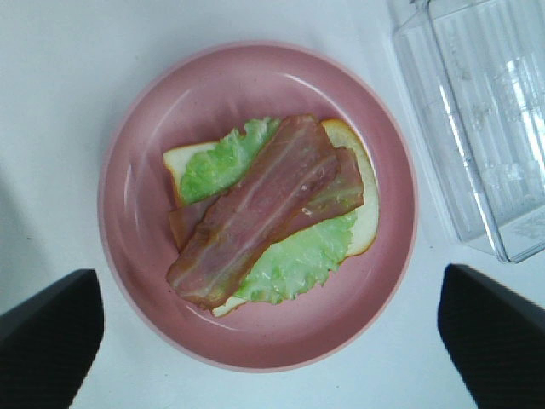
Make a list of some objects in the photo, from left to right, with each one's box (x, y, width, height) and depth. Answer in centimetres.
1. pink plate: [99, 43, 317, 328]; 27.9 cm
2. bread slice: [164, 118, 216, 199]; 28.9 cm
3. bacon slice: [167, 115, 173, 194]; 26.5 cm
4. bacon slice: [169, 147, 195, 103]; 27.5 cm
5. green lettuce leaf: [181, 118, 99, 86]; 26.1 cm
6. green lettuce leaf: [234, 210, 122, 93]; 27.4 cm
7. clear plastic container: [394, 0, 151, 262]; 33.6 cm

